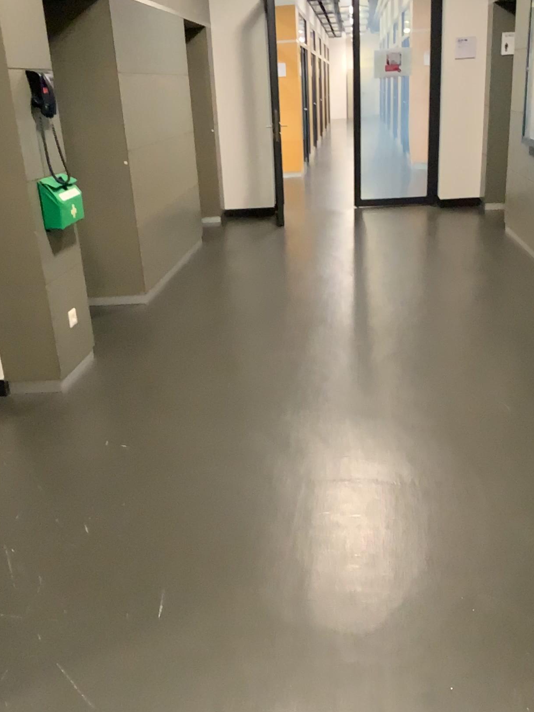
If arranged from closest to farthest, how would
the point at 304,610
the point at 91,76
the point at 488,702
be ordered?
the point at 488,702 → the point at 304,610 → the point at 91,76

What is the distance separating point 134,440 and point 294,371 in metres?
1.01

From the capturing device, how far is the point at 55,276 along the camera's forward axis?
363 centimetres

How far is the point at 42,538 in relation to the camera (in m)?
2.43

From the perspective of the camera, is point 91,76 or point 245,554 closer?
point 245,554

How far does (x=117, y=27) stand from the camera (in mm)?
4567

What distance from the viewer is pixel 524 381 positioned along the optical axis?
3.43 m

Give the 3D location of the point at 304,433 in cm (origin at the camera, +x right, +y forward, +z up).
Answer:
(16, 305, -34)

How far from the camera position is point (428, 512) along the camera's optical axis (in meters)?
2.46

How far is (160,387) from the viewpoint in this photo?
361cm

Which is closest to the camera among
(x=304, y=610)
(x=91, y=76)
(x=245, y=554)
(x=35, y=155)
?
(x=304, y=610)

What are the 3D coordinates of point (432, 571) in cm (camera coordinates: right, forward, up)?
(51, 217, -66)

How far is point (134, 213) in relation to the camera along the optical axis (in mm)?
4855

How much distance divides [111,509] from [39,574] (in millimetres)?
394

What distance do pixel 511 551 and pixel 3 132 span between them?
2.76 m

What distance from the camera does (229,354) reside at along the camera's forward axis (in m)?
3.99

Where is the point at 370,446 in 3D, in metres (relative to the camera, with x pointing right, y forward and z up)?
(0.43, 2.92, -0.38)

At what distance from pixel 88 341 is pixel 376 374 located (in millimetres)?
1671

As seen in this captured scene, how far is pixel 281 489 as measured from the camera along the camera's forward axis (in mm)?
2657

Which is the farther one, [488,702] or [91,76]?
[91,76]

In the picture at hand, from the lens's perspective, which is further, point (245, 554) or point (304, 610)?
point (245, 554)

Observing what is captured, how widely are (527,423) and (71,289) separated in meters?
2.41

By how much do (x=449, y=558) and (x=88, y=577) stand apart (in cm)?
114
